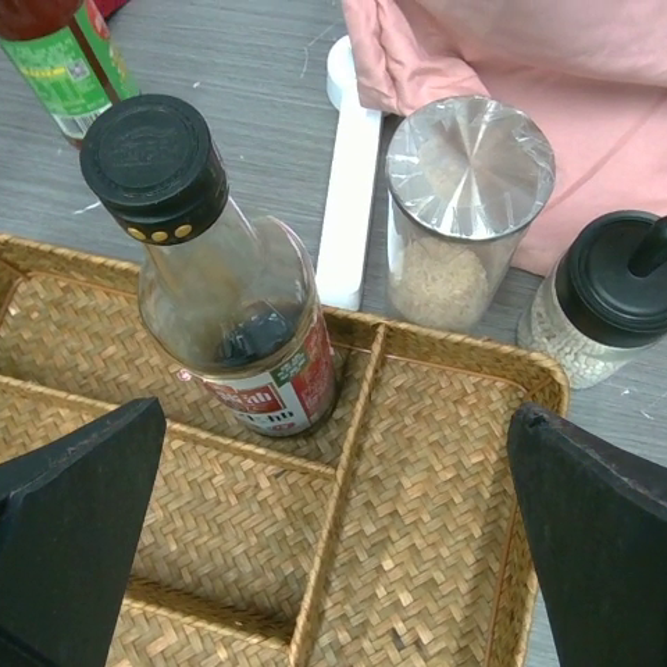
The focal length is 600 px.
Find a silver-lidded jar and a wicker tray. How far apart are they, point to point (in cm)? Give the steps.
Silver-lidded jar: at (468, 156), depth ≈ 24.4 cm
Wicker tray: at (367, 594), depth ≈ 33.6 cm
Offset across the image ≈ 22.0 cm
Depth offset = 33.6 − 24.4 = 9.2 cm
Straight-line distance = √(offset across the image² + depth offset²) = √(22.0² + 9.2²) = 23.8 cm
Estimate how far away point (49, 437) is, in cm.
37.3
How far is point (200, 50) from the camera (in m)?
0.46
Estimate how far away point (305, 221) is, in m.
0.41
